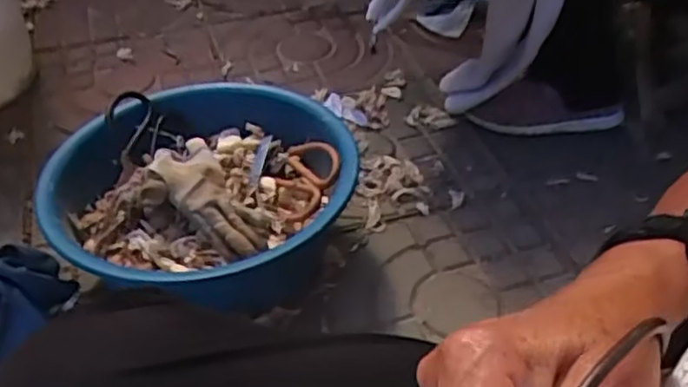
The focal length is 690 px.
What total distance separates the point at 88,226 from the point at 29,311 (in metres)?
0.11

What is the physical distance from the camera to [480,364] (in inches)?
8.21

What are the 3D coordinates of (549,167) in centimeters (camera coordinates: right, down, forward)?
(25.8, -3.3, 87.3)

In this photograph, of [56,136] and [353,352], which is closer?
[353,352]

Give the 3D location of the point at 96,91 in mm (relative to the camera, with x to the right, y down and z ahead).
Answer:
(-380, -157, 1067)

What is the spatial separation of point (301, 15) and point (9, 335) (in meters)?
0.67

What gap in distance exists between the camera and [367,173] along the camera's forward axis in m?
0.89

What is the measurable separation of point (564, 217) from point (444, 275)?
16.8 centimetres

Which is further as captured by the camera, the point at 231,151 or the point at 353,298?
the point at 231,151

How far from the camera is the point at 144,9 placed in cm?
121.6

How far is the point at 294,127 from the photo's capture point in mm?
822

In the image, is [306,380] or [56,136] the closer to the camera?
[306,380]

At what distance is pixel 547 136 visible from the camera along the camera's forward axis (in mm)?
909

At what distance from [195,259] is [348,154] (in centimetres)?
19.0

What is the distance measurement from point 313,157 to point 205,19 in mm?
507

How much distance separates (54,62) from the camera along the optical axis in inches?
44.01

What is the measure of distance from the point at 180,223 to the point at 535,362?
57.1 centimetres

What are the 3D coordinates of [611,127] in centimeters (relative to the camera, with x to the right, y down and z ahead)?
(35.0, -8.7, 91.0)

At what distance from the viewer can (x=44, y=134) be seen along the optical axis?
1001mm

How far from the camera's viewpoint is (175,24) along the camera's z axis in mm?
1188

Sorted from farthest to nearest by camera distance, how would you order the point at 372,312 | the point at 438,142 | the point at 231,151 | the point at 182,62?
the point at 182,62 → the point at 438,142 → the point at 231,151 → the point at 372,312

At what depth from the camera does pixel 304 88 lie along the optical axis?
1.04 metres

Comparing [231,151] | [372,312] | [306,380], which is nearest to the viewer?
[306,380]
